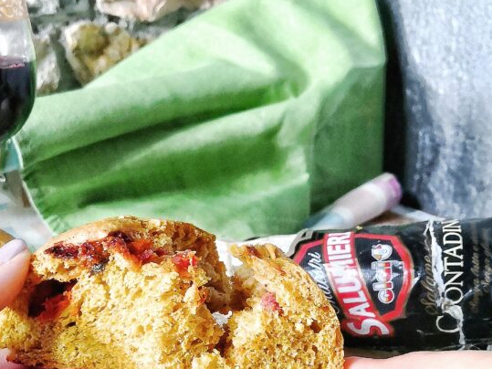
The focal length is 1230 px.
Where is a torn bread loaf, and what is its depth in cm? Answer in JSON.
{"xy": [177, 316], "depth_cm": 44.1}
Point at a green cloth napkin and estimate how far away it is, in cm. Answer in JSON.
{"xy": [224, 114], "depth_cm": 69.9}
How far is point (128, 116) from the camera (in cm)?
66.5
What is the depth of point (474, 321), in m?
0.518
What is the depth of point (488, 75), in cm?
64.7
